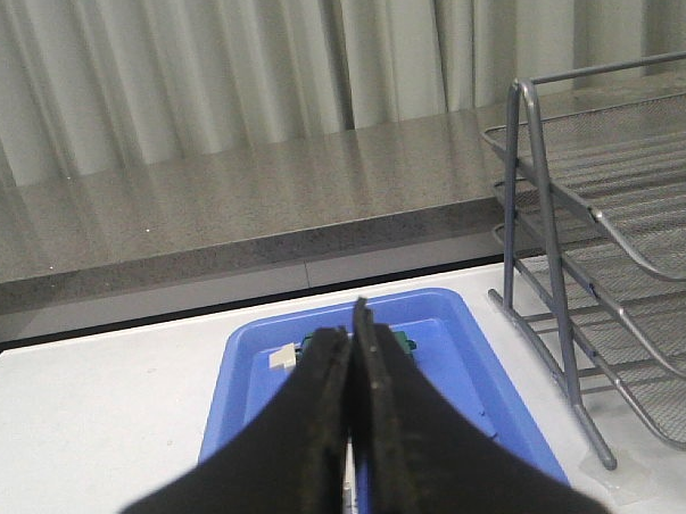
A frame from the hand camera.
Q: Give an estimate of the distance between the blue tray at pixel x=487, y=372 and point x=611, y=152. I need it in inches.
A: 10.8 in
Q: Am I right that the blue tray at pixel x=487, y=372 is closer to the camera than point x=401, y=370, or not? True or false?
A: False
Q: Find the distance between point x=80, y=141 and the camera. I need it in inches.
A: 49.2 in
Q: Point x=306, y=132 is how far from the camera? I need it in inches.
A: 53.6 in
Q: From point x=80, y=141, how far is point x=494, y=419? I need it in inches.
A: 44.3 in
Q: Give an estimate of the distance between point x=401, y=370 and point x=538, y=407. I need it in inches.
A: 17.2 in
